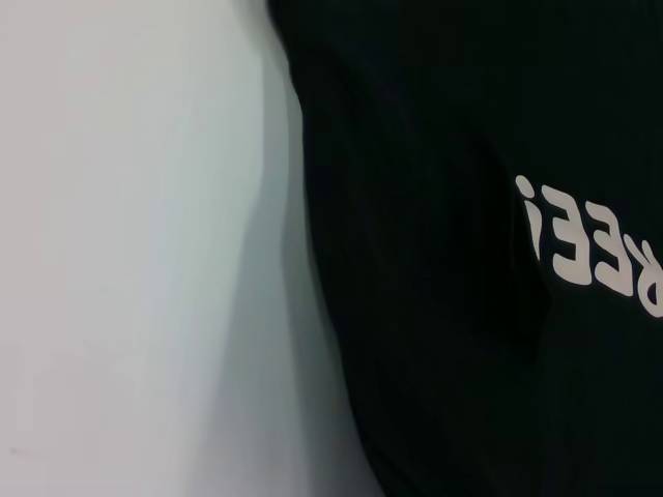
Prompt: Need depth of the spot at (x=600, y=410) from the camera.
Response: Roughly 29.7 centimetres.

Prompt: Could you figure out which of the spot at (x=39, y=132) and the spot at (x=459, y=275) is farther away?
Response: My answer is the spot at (x=459, y=275).

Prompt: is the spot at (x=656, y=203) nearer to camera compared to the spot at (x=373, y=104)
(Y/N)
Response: N

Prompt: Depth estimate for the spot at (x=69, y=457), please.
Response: The camera is 15.6 centimetres from the spot at (x=69, y=457).

